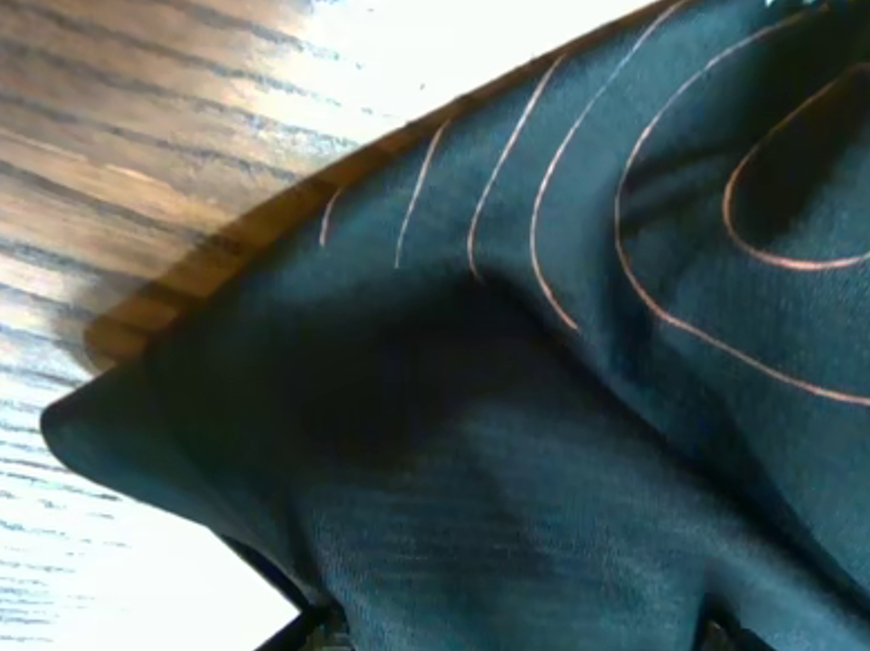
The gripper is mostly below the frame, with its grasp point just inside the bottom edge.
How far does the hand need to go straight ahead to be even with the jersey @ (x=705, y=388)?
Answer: Around 0.016 metres
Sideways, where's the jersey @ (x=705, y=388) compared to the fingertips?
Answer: 0.024 metres right
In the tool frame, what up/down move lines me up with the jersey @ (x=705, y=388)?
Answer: 0.030 metres up
